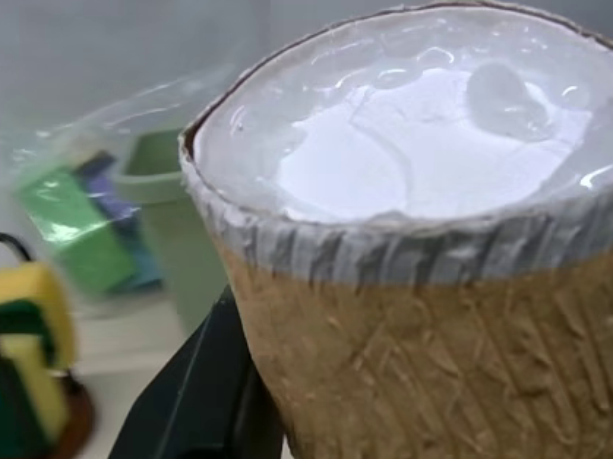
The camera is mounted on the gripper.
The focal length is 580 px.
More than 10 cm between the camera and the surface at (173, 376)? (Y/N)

N

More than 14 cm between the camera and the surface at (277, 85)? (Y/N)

N

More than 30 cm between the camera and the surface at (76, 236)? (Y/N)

Y

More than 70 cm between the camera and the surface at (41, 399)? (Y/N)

N

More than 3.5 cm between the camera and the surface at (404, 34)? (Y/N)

Y

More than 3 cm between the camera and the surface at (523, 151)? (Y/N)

Y

